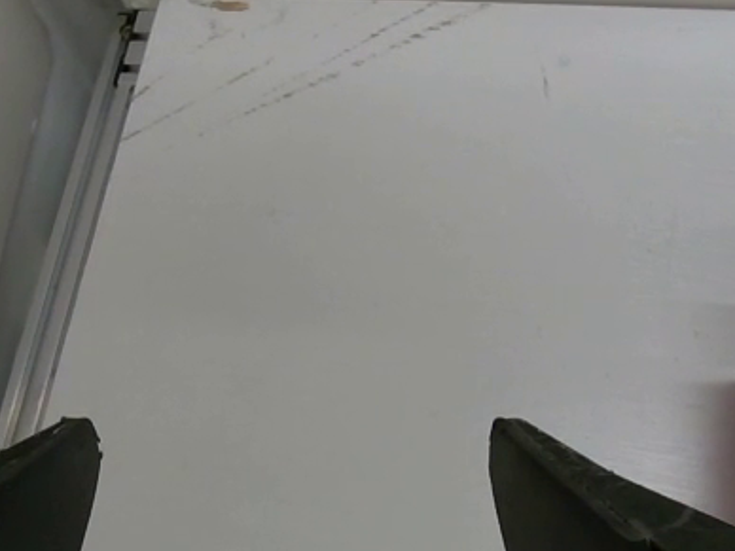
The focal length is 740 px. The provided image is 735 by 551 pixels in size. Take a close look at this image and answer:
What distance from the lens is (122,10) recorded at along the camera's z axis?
2.057 ft

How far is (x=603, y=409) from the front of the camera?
0.434 meters

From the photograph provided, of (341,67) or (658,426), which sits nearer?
(658,426)

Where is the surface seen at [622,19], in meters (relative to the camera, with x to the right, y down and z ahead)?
(0.172, -0.172, 0.534)

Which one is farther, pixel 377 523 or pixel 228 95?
pixel 228 95

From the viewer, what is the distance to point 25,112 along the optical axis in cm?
61.4

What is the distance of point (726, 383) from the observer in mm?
433

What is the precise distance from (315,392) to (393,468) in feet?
0.220

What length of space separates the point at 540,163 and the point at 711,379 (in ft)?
0.557

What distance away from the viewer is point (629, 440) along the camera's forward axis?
0.426 meters

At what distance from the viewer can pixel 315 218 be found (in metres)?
0.500

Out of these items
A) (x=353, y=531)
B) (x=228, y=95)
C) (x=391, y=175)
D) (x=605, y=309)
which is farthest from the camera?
(x=228, y=95)

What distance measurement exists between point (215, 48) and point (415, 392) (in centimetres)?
30.1

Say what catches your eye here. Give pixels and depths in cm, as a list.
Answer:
- metal rail (55, 250): 53.9 cm

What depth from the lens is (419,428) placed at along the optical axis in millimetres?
440

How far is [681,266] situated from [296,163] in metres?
0.254

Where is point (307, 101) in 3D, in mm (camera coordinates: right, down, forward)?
(-43, -122, 536)

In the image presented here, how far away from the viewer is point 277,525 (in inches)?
16.75
